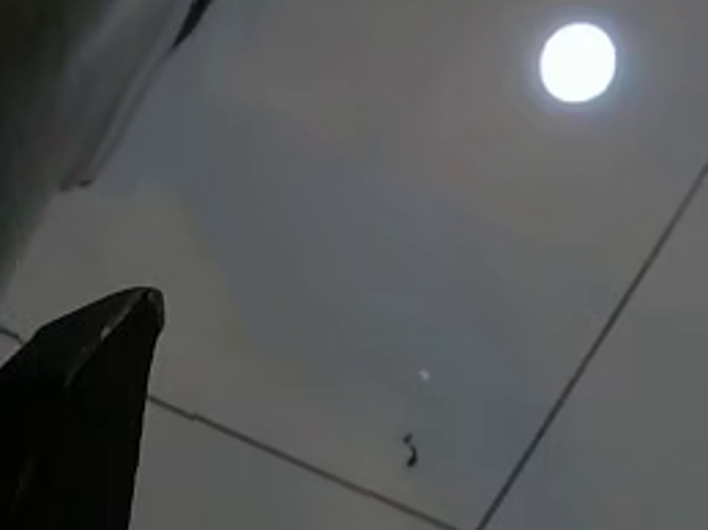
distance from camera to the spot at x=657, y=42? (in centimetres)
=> It's about 62.0 centimeters away.
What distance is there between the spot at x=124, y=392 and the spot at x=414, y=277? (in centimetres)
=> Around 56.6 centimeters, point to point.
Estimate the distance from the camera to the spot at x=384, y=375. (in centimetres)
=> Roughly 68.2 centimeters.
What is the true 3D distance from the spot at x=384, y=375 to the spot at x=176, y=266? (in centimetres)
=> The distance is about 14.2 centimeters.
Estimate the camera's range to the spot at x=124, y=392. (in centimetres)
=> Depth: 9.9 centimeters.
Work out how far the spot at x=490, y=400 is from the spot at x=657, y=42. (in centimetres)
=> Roughly 23.8 centimeters.
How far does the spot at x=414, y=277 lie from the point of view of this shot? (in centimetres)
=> Roughly 66.2 centimeters.
